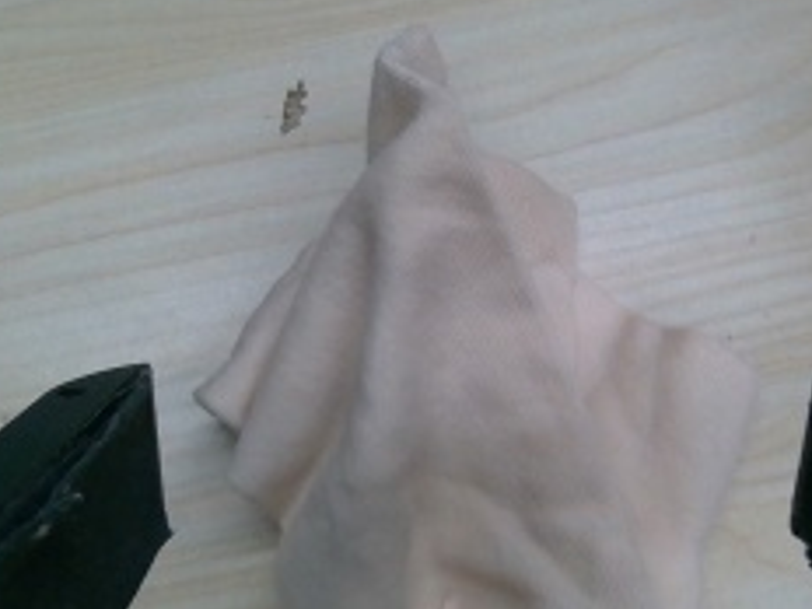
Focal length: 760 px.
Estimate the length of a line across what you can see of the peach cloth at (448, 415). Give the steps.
True size ≈ 11.7 cm
Edges: (213, 380), (736, 458)
Size in pixels = √((736 − 213)² + (458 − 380)²) = 529 px
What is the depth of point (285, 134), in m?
0.193
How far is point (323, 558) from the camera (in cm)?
14.1
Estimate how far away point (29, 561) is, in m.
0.067
